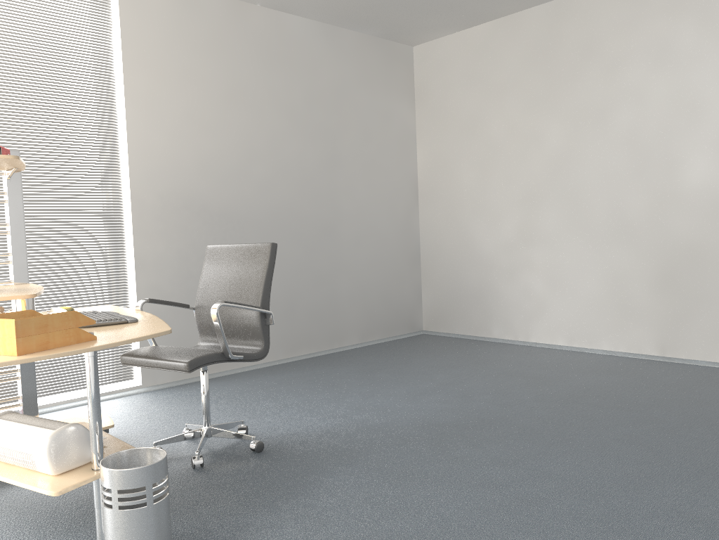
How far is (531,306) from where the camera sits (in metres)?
5.65

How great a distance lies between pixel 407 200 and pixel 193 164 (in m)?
2.43

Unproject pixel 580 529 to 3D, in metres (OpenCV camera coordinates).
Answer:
(0.78, 0.91, 2.20)

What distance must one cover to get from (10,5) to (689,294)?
5.10m

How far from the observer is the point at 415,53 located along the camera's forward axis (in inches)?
254

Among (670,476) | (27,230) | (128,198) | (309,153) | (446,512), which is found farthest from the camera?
(309,153)

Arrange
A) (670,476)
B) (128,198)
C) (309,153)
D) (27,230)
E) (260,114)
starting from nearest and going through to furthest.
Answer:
(670,476) < (27,230) < (128,198) < (260,114) < (309,153)

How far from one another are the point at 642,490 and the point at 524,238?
339cm

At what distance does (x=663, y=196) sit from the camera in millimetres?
4762

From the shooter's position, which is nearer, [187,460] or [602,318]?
[187,460]

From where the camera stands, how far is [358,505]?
2.47 metres

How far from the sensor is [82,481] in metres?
2.09

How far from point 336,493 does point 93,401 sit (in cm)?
104

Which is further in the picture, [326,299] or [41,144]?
[326,299]

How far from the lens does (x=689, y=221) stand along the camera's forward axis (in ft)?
15.2

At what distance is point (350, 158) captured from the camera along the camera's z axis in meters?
5.88

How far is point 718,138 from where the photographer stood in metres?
4.46

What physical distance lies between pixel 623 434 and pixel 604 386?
1.01 m

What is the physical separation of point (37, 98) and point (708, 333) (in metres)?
4.96

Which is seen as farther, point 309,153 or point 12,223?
point 309,153

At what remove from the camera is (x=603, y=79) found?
5.03 meters

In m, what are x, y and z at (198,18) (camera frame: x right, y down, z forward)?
(-1.23, -1.92, 4.77)

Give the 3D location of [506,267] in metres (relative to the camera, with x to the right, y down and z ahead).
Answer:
(1.37, -0.02, 5.82)
